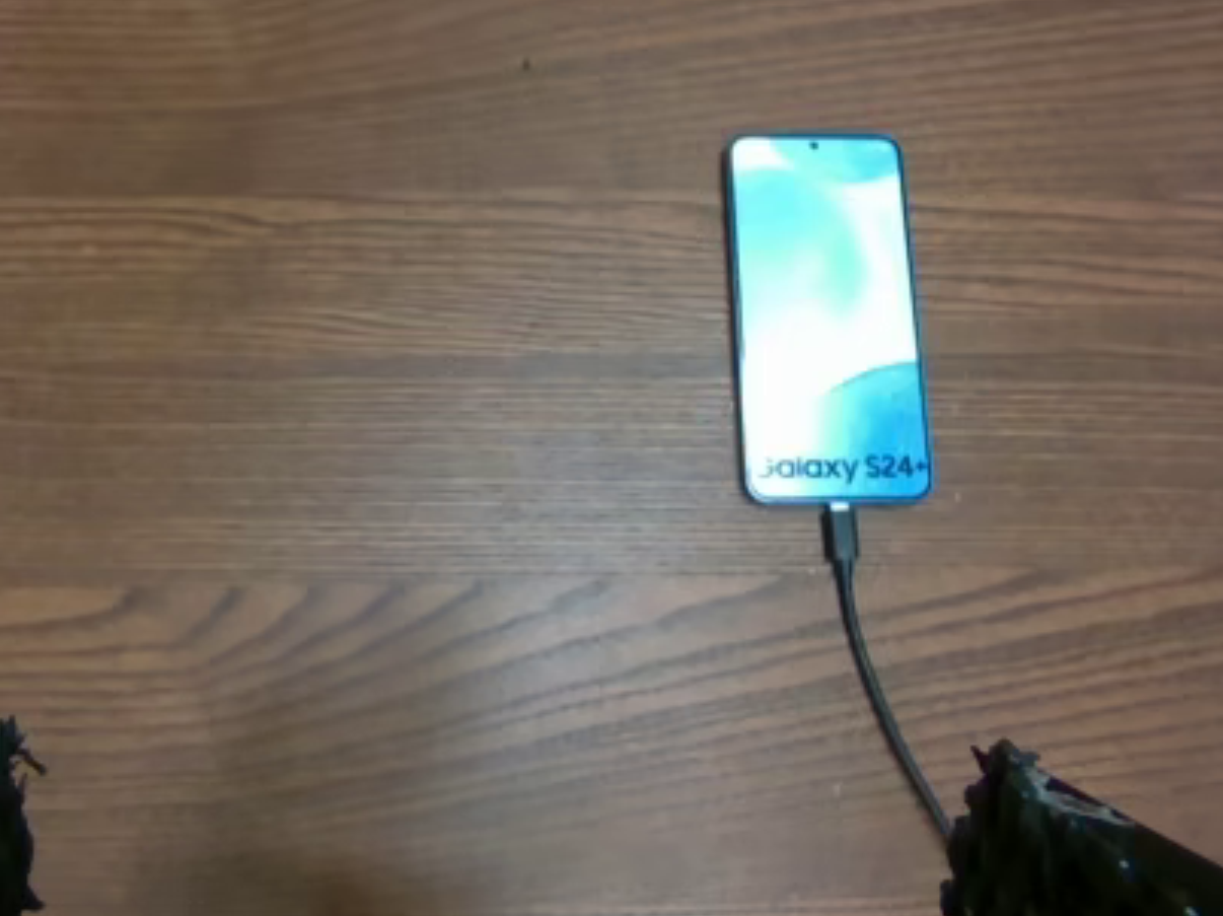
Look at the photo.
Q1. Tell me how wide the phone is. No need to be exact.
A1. 7 centimeters

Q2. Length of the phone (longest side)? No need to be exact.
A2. 16 centimeters

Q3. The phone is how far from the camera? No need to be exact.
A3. 39 centimeters

